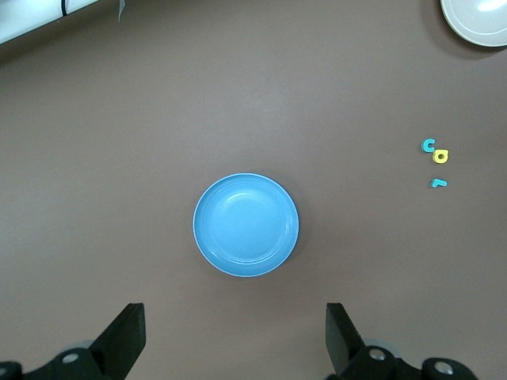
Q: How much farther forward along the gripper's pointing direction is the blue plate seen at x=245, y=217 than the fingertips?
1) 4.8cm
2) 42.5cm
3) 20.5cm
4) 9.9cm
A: 2)
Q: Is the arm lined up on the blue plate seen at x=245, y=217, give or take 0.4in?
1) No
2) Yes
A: 1)
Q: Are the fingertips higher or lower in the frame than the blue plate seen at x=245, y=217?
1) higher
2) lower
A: 2)
